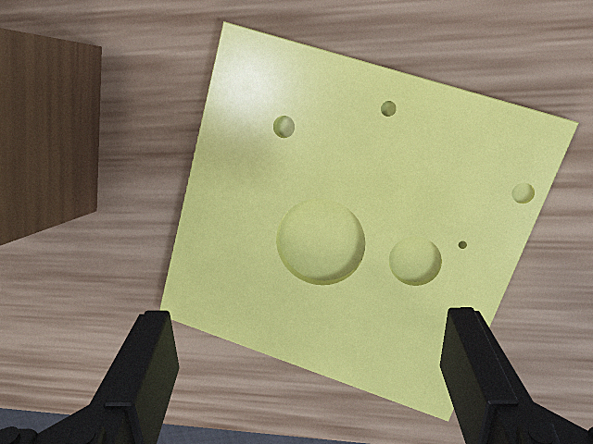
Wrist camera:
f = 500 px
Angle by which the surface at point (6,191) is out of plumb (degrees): 0°
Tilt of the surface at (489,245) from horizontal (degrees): 0°
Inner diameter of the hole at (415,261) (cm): 2.6 centimeters
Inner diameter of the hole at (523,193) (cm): 1.0 centimeters
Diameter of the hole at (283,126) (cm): 1.1 centimeters
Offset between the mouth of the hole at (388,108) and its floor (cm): 0.6 centimeters
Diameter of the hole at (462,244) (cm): 0.4 centimeters
